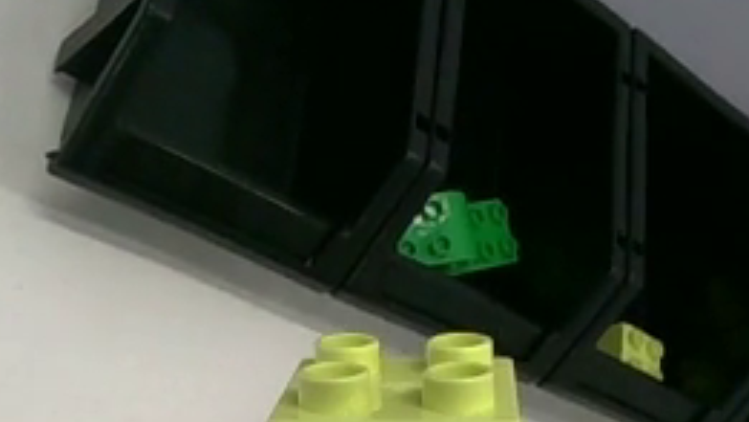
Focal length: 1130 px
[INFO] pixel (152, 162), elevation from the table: 0.04 metres
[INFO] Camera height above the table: 0.36 metres
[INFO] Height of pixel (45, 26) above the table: 0.00 metres
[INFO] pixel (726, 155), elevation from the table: 0.07 metres
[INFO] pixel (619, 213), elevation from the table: 0.08 metres
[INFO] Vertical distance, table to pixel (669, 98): 0.07 metres
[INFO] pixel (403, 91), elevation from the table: 0.07 metres
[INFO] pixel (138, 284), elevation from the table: 0.00 metres
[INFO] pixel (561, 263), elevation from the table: 0.05 metres
